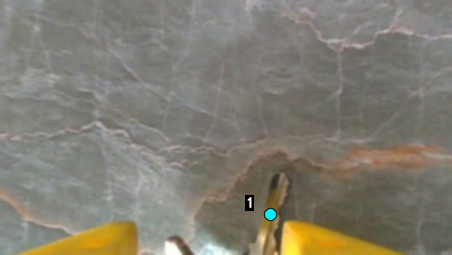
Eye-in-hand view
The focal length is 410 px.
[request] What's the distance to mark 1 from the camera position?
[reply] 11.1 cm
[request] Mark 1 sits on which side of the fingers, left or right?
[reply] right
